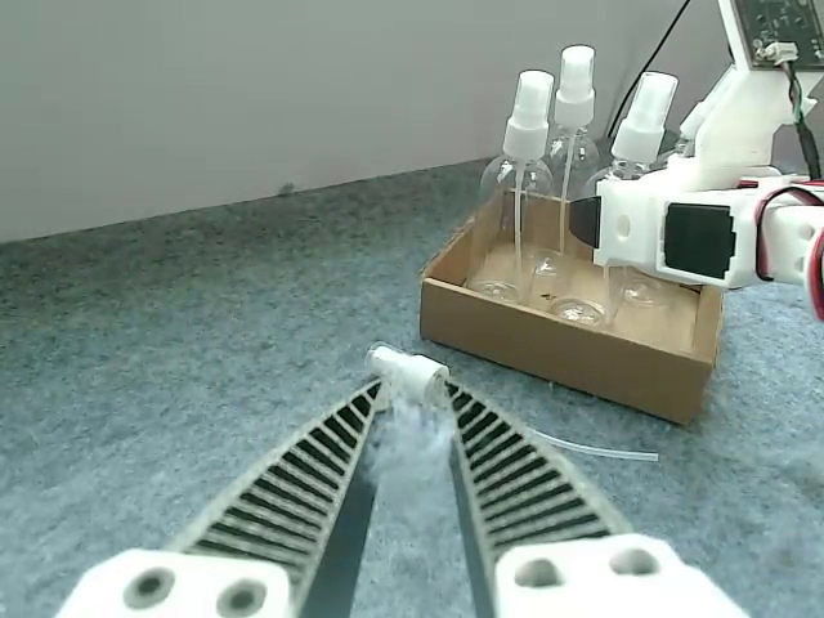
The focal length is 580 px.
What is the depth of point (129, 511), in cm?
23.4
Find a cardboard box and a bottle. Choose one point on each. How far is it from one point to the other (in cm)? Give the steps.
Cardboard box: pixel (648, 361), depth: about 28.6 cm
Bottle: pixel (516, 177), depth: about 32.3 cm
Gap in the image plane: about 11.4 cm
Depth gap = 32.3 - 28.6 = 3.7 cm
Straight-line distance = sqrt(gap in the image plane^2 + depth gap^2) = sqrt(11.4^2 + 3.7^2) = 12.0 cm
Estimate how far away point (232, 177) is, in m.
0.46
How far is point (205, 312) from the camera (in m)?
0.35
